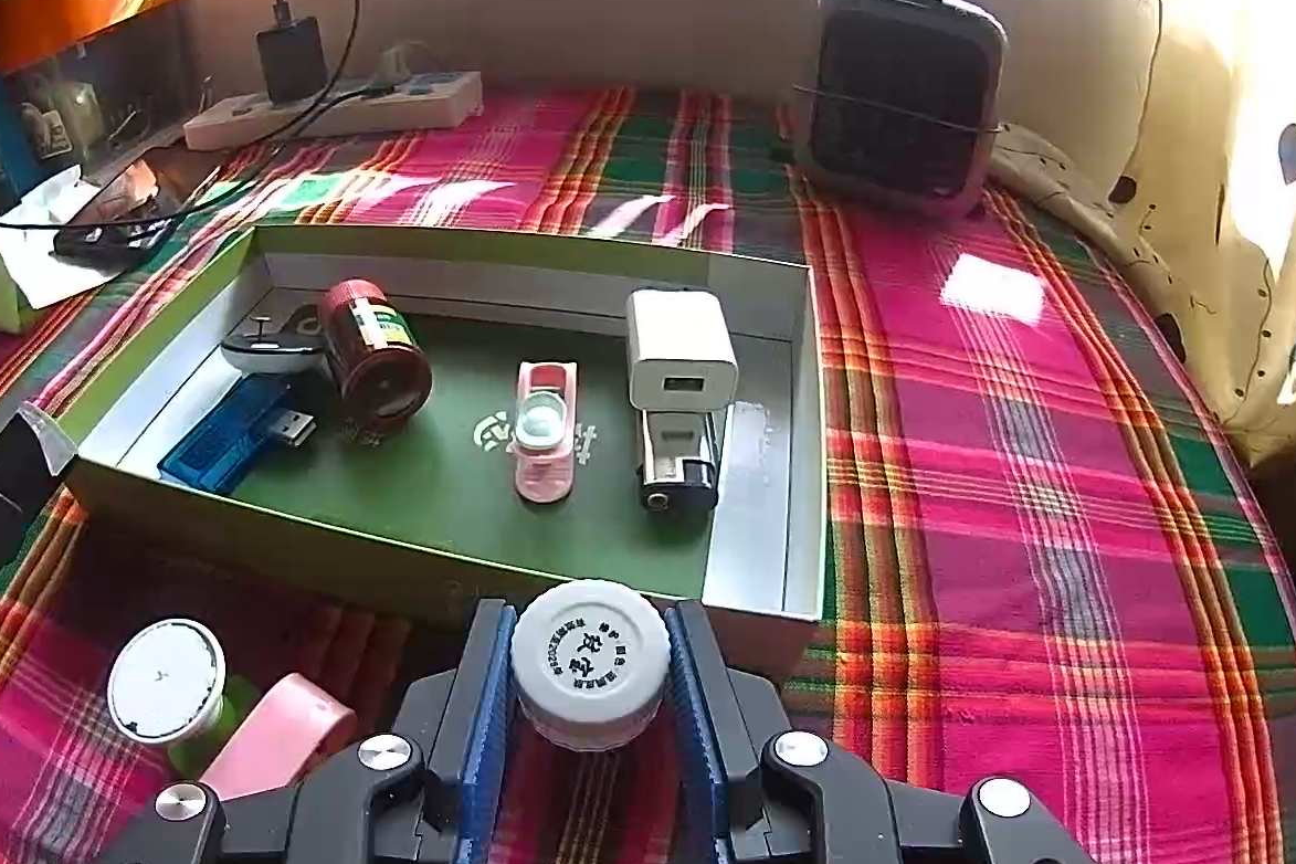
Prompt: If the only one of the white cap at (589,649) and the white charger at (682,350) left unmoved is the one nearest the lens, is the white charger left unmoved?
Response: No

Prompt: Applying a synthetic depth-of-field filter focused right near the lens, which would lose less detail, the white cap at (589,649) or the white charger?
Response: The white cap

